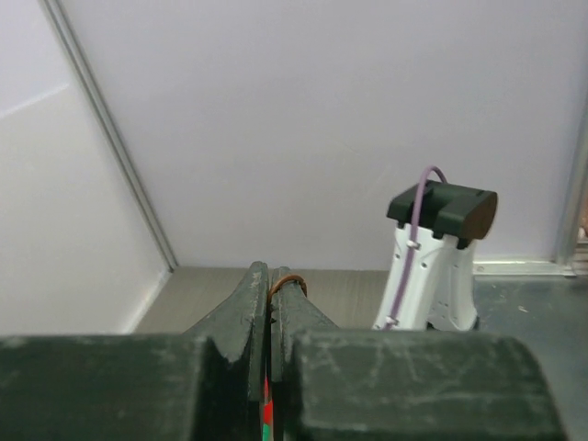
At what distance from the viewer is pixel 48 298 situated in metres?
0.790

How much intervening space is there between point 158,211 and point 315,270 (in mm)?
468

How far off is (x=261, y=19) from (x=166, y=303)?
0.738m

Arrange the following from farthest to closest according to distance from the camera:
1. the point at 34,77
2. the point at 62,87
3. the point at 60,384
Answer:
the point at 62,87, the point at 34,77, the point at 60,384

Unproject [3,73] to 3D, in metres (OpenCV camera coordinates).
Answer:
(-0.550, -0.279, 0.716)

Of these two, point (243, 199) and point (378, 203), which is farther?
point (243, 199)

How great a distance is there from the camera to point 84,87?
0.905 metres

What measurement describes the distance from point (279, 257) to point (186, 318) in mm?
294

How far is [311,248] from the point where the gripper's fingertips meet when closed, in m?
0.907

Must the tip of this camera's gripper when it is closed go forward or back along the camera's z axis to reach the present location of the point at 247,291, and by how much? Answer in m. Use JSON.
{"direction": "back", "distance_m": 0.038}

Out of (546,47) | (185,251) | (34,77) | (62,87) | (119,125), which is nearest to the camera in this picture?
(546,47)

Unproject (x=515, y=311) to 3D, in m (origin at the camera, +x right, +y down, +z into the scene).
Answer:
(0.454, 0.188, 0.831)

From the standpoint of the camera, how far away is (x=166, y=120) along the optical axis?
929 mm

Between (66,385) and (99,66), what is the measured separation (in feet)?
3.350

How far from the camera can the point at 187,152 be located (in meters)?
0.969

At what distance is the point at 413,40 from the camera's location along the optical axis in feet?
2.388

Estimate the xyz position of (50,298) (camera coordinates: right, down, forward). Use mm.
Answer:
(-507, 162, 796)

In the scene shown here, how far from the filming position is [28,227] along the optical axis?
755 millimetres

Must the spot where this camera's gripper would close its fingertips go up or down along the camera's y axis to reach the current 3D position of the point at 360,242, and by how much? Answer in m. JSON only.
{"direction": "down", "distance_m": 0.036}

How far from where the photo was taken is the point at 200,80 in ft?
2.803

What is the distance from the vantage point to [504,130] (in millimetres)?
783

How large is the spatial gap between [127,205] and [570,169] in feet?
3.316

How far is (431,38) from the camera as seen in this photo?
72.0 centimetres

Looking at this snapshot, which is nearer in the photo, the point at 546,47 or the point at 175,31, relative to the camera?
the point at 546,47

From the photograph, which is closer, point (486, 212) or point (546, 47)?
point (486, 212)

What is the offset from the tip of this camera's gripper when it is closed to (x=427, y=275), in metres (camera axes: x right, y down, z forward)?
(0.165, 0.045, 0.320)

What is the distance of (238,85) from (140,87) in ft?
0.791
